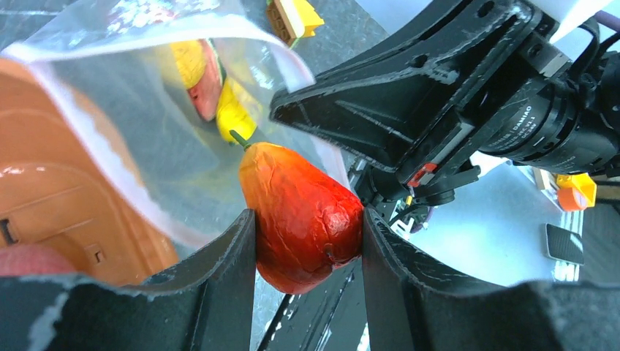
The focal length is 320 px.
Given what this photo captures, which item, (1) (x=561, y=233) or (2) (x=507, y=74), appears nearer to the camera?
(2) (x=507, y=74)

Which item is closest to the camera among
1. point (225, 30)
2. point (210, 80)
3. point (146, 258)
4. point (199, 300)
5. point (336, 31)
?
point (199, 300)

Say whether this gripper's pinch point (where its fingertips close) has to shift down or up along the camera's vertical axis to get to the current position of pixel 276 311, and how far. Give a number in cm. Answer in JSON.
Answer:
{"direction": "down", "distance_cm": 13.9}

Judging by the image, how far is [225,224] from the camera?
0.361 m

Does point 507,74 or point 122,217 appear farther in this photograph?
point 122,217

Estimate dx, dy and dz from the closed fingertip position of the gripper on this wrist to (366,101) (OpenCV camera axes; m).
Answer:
(0.029, -0.058, 0.017)

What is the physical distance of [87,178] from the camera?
0.287m

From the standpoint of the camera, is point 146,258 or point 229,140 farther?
point 229,140

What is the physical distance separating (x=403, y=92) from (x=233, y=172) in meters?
0.263

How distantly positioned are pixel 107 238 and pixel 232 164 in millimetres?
150

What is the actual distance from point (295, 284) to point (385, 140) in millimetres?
97

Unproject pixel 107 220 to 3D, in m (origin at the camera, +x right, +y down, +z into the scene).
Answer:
(-0.191, 0.040, 0.288)

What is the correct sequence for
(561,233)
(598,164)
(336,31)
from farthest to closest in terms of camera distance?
(561,233)
(336,31)
(598,164)

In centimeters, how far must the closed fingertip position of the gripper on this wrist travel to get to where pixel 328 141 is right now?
5.2

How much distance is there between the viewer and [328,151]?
0.655ft

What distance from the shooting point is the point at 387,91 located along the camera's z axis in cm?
16.1

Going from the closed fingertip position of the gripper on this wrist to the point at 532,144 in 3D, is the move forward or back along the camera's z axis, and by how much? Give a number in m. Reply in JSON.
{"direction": "forward", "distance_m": 0.028}

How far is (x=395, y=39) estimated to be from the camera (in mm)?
164

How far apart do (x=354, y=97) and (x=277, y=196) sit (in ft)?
0.222

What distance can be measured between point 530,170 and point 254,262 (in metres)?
0.762

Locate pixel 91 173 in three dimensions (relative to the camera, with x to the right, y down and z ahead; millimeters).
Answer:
(-204, -3, 286)

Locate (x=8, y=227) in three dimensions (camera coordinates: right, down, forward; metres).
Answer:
(-0.252, 0.042, 0.258)

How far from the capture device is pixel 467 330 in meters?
0.048

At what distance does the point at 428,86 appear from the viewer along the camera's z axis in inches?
6.30

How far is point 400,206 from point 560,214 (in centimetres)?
48.7

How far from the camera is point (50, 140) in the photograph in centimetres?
23.4

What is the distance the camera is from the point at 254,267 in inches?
4.73
